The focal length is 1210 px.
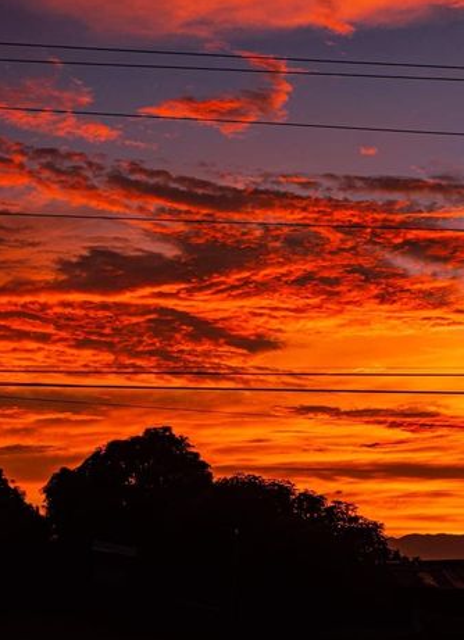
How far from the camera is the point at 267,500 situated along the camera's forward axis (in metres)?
54.5

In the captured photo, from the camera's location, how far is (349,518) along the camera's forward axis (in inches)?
2231

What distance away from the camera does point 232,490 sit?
182 feet

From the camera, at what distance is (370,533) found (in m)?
55.0

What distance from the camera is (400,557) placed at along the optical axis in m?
60.2

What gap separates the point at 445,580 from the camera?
52.1 m

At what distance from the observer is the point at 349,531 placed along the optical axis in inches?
2139

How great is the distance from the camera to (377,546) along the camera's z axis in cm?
5436
